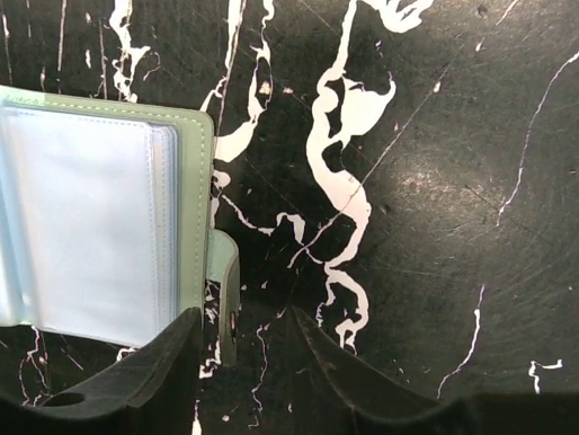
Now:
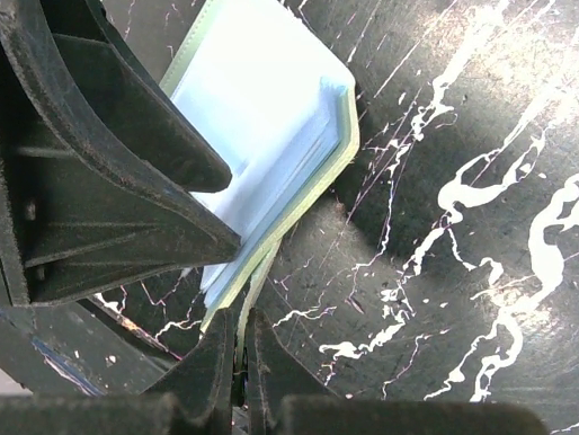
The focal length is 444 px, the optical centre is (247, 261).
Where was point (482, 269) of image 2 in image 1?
[283, 229]
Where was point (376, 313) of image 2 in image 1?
[202, 321]
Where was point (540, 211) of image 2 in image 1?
[307, 135]
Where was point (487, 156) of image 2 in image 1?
[216, 91]
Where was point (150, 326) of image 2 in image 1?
out of view
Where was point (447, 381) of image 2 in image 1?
hidden
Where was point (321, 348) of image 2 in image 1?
hidden
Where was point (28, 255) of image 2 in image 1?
out of view
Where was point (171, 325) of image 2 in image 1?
hidden
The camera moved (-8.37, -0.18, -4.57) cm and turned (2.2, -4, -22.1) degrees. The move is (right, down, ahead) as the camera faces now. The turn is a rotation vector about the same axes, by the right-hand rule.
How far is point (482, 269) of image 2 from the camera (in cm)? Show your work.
Same point in image 1: (283, 229)
Lens distortion: small
Corrected for the turn = (283, 229) rotated by (-2.2, 4, 22.1) degrees = (320, 267)
Parallax in x = 320 - 482 = -162 px
Pixels from centre = 320 - 247 = 73 px
Depth = (focal length * move right - pixels from centre * move ahead) / parallax = (444 * (-8.37) - 73 * (-4.57)) / (-162) = (-3716.28 - (-333.61)) / (-162) = -3382.67 / (-162) = 20.9 cm
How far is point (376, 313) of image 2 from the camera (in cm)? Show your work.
Same point in image 1: (202, 321)
Lens distortion: small
Corrected for the turn = (202, 321) rotated by (-2.2, 4, 22.1) degrees = (210, 322)
Parallax in x = 210 - 376 = -166 px
Pixels from centre = 210 - 247 = -37 px
Depth = (focal length * move right - pixels from centre * move ahead) / parallax = (444 * (-8.37) - (-37) * (-4.57)) / (-166) = (-3716.28 - 169.09) / (-166) = -3885.37 / (-166) = 23.4 cm
